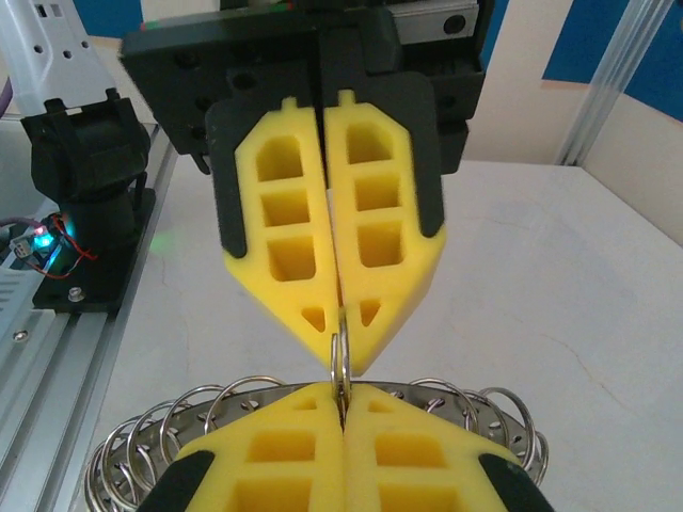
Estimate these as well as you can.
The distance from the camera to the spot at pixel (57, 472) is 10.3 inches.
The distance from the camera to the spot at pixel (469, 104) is 5.4 inches.
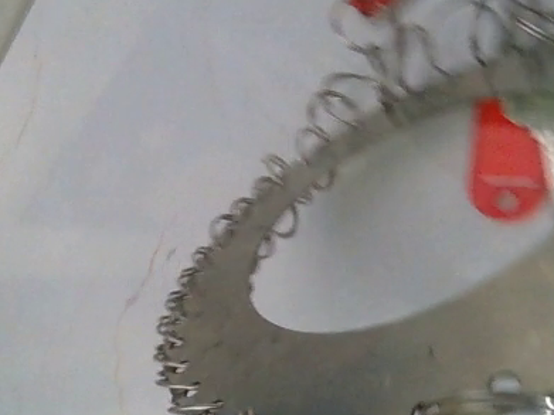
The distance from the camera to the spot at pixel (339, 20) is 8.7 inches.
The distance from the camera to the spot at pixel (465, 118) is 7.4 inches.
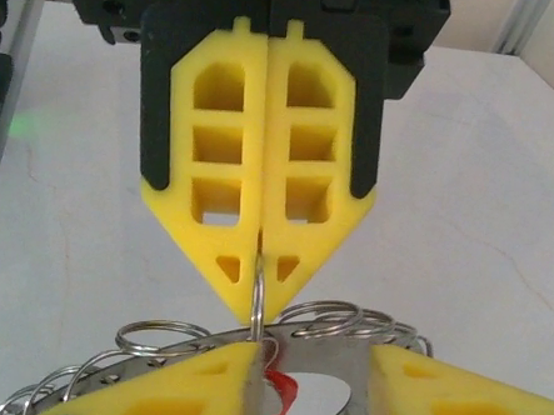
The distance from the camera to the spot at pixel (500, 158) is 21.2 inches.
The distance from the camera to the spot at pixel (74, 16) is 22.2 inches.
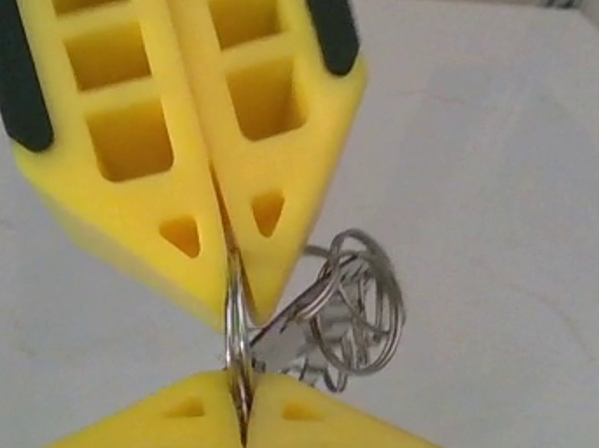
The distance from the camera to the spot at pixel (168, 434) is 2.9 inches.
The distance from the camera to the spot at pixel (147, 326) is 13.5 inches.
